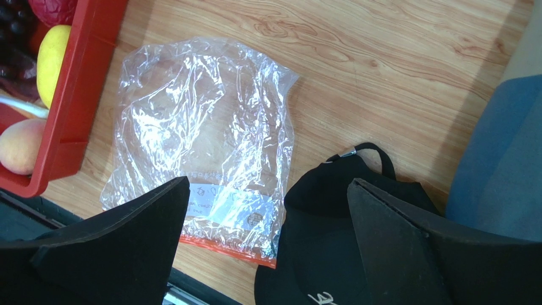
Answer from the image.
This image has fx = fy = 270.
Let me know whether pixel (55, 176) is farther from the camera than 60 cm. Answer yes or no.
No

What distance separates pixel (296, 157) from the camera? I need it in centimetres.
36.1

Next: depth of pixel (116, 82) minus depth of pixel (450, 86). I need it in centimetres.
6.9

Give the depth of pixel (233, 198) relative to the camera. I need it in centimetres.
37.7

